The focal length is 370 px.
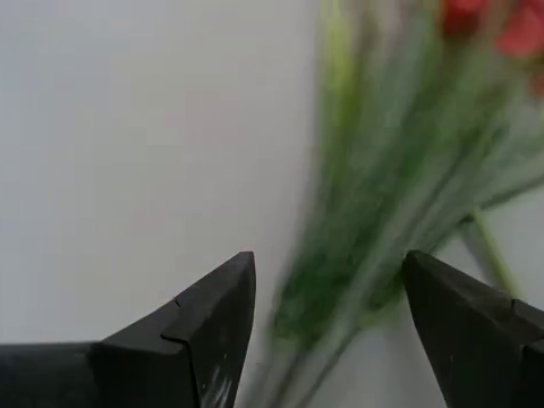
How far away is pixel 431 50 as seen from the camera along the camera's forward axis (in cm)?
12.8

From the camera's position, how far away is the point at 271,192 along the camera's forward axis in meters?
0.135

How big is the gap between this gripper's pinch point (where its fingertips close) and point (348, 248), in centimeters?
1.4

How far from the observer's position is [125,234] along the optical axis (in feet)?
0.458

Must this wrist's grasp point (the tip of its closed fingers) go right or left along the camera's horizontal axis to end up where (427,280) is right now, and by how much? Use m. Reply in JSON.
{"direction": "right", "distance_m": 0.020}

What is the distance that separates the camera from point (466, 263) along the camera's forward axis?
0.114m

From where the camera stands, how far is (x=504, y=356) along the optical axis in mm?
60

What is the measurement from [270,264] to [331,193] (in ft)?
0.106

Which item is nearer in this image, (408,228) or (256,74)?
(408,228)

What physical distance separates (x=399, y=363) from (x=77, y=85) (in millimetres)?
170

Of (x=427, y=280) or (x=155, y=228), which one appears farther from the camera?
(x=155, y=228)

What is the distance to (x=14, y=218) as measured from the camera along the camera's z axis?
150 mm

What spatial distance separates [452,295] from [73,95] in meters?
0.168

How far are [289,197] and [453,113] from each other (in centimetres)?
6.4

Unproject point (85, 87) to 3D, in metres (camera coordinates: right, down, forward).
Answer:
(-0.081, -0.051, 0.166)

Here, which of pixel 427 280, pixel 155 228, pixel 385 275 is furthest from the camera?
pixel 155 228

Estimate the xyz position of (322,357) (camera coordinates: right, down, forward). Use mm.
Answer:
(16, 47, 112)

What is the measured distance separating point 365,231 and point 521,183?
0.185 ft

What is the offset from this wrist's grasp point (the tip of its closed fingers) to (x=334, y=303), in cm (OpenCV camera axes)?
(0.2, 1.2, 0.7)

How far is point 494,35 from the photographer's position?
4.82 inches

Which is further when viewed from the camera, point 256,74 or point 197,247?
point 256,74

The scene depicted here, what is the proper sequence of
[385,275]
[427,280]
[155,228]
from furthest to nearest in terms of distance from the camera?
[155,228] > [385,275] > [427,280]

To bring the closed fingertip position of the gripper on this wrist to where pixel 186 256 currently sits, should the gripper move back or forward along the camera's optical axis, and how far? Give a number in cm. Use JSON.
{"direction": "forward", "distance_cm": 2.4}

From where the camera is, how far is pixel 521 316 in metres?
0.063

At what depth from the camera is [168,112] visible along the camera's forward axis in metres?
0.154

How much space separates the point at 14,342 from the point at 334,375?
111 millimetres

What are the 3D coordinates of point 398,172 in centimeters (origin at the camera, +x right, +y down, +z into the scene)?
(4.3, -1.0, 12.1)
